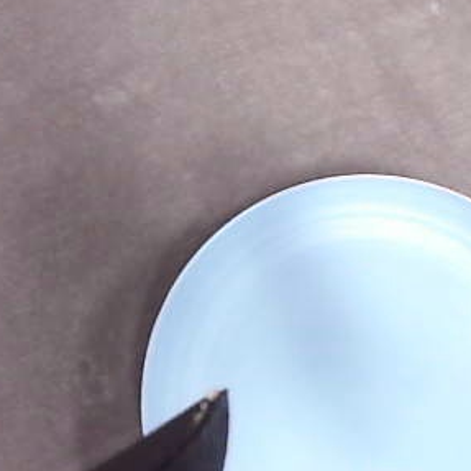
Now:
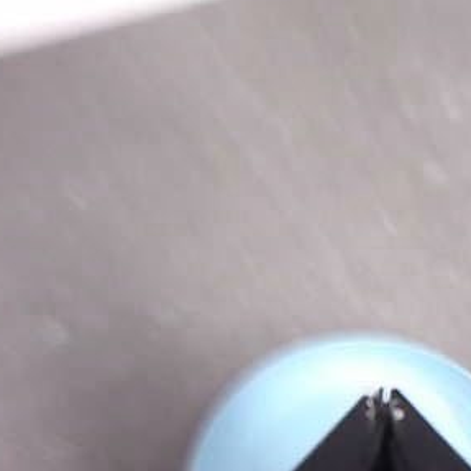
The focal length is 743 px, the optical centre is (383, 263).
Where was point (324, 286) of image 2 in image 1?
[338, 82]
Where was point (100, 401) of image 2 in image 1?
[14, 214]
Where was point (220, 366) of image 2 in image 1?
[189, 183]
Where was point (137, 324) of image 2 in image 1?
[68, 103]
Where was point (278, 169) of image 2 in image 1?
out of view
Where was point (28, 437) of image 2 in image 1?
out of view
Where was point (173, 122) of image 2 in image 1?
out of view
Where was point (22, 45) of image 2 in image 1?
out of view
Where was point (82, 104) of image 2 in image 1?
out of view
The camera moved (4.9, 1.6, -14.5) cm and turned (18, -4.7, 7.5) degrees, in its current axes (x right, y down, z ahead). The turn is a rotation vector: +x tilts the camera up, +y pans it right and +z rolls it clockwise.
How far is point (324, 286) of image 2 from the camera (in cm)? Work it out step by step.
Same point in image 1: (338, 82)
Lens distortion: small
Without the rotation = (338, 82) rotated by (-18, 4.7, -7.5) degrees = (392, 322)
Shift in x = 392 - 324 = 68 px
Pixels from centre = 392 - 383 = 9 px
Depth = (focal length * move right - pixels from centre * move ahead) / shift = (743 * 4.9 - 9 * (-14.5)) / 68 = (3640.7 - (-130.5)) / 68 = 3771.2 / 68 = 55.5 cm
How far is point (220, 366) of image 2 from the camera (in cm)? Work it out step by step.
Same point in image 1: (189, 183)
Lens distortion: small
Without the rotation = (189, 183) rotated by (-18, 4.7, -7.5) degrees = (257, 440)
Shift in y = 440 - 366 = 74 px
Pixels from centre = 440 - 263 = 177 px
Depth = (focal length * move down - pixels from centre * move ahead) / shift = (743 * 1.6 - 177 * (-14.5)) / 74 = (1188.8 - (-2566.5)) / 74 = 3755.3 / 74 = 50.7 cm
